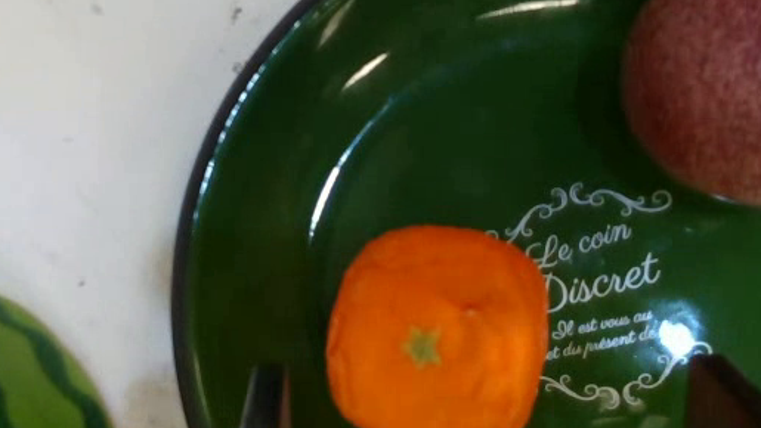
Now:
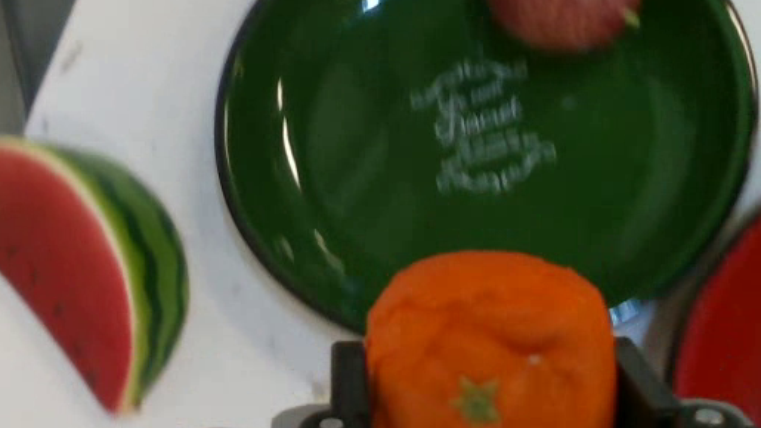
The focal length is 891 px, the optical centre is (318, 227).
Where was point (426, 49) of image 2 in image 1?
[513, 159]
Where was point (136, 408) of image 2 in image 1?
out of view
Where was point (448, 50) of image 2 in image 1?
[549, 165]
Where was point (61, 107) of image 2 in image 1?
out of view
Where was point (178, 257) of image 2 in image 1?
out of view
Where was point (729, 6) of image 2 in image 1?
out of view
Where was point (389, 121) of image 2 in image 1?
hidden
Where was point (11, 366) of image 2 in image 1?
out of view
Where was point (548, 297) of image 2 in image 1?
moved
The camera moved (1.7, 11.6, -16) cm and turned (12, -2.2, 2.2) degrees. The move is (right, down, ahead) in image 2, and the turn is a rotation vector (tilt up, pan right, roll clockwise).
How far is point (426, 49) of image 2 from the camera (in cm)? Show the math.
Same point in image 1: (513, 159)
Lens distortion: small
With the camera's turn undone = (513, 159) rotated by (-12, 2.2, -2.2) degrees = (551, 338)
Disparity in y = 338 - 49 = 289 px
Pixels from centre = 338 - 227 = 111 px
Depth = (focal length · move down - pixels from centre · move ahead) / disparity = (891 · 11.6 - 111 · (-16)) / 289 = (10335.6 - (-1776)) / 289 = 12111.6 / 289 = 41.9 cm
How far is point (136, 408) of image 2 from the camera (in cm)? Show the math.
Same point in image 1: out of view, so can't triangulate
Estimated depth ≈ 39.9 cm
